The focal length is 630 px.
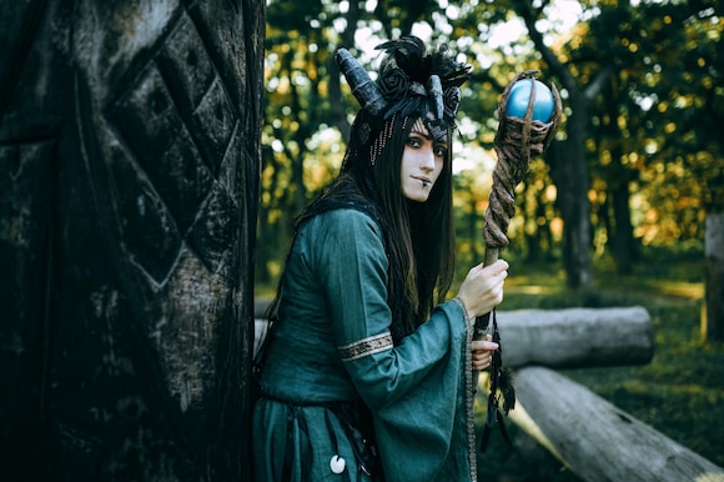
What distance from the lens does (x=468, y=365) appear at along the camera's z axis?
6.13 ft

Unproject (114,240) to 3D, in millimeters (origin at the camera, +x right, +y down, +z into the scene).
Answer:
(-479, -1, 1215)

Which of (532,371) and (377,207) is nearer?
(377,207)

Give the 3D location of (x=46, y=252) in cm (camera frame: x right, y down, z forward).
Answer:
(-61, 2, 121)

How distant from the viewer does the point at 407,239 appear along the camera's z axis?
2002mm

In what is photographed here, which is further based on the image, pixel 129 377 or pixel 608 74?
pixel 608 74

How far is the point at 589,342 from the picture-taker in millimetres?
5020

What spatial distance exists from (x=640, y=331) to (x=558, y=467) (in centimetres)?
146

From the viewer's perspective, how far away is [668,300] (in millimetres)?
12166

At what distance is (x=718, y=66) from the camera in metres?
11.1

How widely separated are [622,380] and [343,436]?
5.38 meters

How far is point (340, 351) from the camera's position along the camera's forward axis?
1.70 meters

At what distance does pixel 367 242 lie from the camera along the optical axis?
67.2 inches

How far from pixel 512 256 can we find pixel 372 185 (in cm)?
2992

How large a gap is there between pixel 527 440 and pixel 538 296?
6.62 metres

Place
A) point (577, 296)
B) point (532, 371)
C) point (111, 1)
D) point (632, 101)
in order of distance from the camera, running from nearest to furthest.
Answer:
point (111, 1) → point (532, 371) → point (577, 296) → point (632, 101)

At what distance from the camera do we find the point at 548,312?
17.1 feet

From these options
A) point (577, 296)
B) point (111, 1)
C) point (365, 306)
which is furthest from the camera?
point (577, 296)

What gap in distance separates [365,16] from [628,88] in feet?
38.1

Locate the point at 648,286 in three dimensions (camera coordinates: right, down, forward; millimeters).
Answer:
(6701, 1065, 14556)

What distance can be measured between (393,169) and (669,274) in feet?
56.1

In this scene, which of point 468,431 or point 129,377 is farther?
point 468,431

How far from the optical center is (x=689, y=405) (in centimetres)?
526
